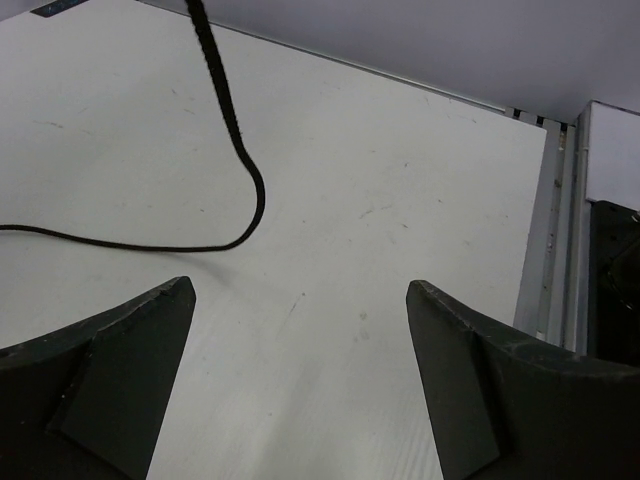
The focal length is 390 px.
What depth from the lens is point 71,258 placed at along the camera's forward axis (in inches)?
12.04

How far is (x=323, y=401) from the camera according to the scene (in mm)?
255

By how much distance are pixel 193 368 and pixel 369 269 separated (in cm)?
15.3

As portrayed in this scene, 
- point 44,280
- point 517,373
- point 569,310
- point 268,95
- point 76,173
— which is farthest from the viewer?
point 268,95

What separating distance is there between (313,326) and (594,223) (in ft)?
0.936

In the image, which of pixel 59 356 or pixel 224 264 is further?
pixel 224 264

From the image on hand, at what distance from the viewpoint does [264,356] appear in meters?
0.270

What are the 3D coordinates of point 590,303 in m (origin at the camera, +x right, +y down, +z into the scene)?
(0.224, 0.048, 0.313)

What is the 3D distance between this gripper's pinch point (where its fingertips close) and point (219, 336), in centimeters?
14.9

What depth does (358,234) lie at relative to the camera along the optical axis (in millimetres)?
342

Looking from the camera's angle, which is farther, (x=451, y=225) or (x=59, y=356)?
(x=451, y=225)

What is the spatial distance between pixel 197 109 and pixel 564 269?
0.402 m

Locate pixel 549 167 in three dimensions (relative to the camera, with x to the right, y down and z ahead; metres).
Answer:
(0.262, -0.084, 0.429)

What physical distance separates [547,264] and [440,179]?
125 millimetres

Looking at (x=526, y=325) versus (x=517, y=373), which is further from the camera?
(x=526, y=325)

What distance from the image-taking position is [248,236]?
33.2 cm

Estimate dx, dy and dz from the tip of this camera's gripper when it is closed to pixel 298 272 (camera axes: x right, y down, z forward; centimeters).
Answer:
(-0.6, 0.6, 16.4)

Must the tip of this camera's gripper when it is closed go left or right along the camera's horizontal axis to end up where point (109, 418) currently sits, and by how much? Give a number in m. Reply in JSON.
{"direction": "left", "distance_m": 0.043}

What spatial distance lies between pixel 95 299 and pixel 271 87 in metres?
0.314

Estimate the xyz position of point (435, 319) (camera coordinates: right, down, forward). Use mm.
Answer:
(36, 22, 116)

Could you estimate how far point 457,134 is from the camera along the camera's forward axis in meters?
0.441

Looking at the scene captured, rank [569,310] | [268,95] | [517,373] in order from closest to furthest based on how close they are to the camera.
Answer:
[517,373] < [569,310] < [268,95]

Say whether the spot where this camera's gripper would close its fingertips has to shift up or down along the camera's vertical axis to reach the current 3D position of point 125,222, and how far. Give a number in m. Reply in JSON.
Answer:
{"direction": "up", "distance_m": 0.035}

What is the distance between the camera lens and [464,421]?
9.4cm

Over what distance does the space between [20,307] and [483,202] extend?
0.397m

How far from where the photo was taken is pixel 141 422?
0.108 metres

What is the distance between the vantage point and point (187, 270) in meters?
0.307
